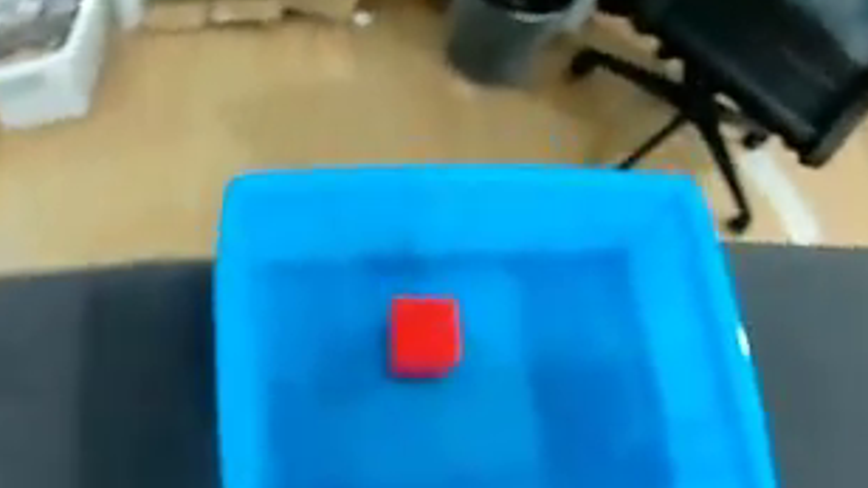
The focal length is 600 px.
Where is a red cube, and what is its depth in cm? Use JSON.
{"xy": [426, 322], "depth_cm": 26.5}
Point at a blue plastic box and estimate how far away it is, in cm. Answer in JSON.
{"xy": [596, 432], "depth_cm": 30.4}
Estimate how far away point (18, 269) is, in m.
0.909
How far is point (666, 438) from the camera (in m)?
0.311
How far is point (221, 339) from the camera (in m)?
0.205
